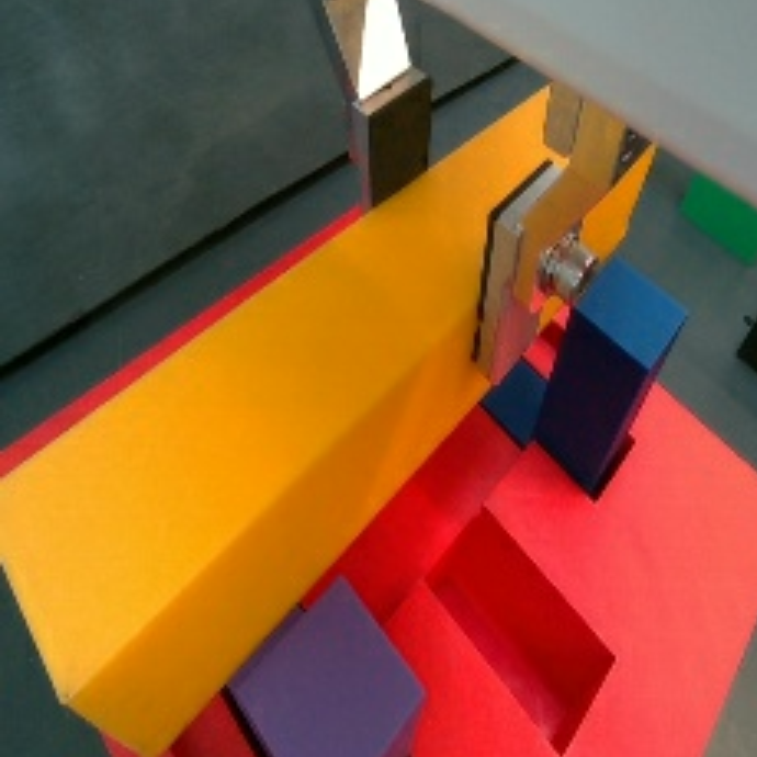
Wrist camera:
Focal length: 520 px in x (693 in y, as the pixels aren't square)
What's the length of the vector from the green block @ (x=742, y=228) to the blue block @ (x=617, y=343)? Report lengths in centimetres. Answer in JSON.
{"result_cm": 27.4}
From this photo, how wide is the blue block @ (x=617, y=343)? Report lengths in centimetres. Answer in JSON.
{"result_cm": 3.0}
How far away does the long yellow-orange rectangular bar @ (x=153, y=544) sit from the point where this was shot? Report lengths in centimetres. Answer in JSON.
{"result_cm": 8.8}
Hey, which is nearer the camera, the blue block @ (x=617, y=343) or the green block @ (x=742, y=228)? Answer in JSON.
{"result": "blue block"}
